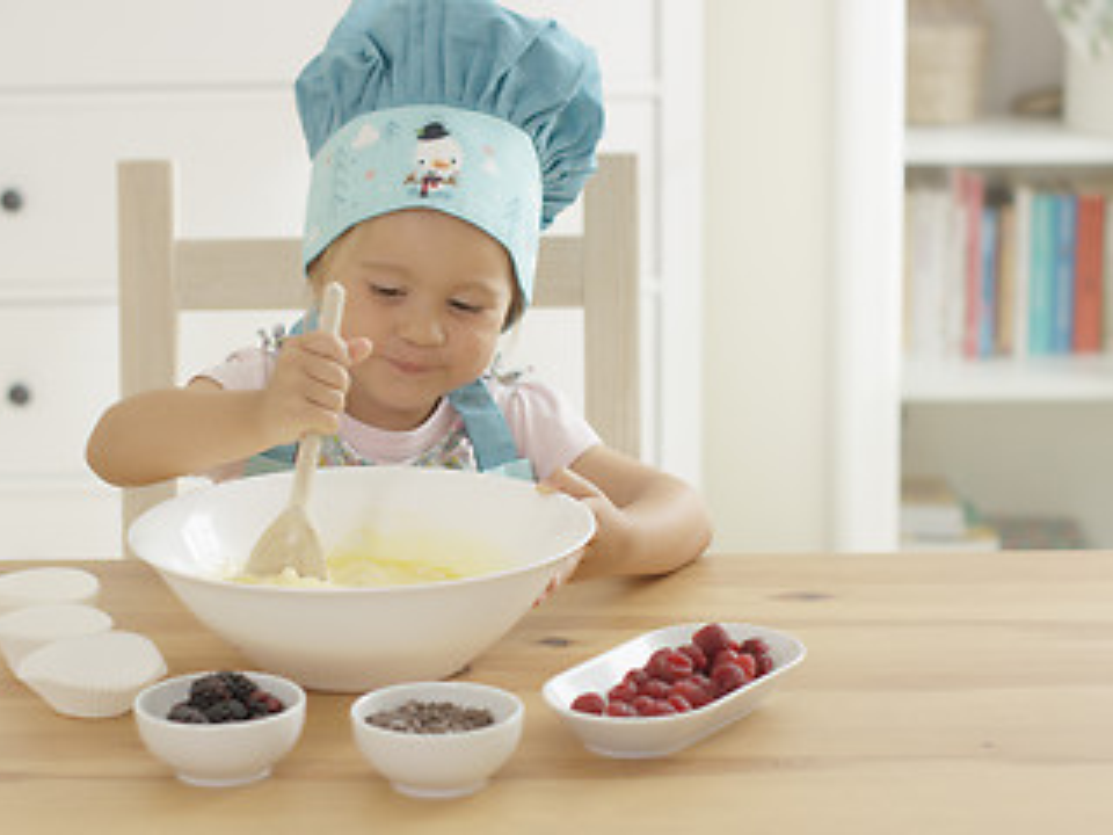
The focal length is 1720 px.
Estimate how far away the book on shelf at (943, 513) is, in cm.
256.2
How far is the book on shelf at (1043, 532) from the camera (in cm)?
262.3
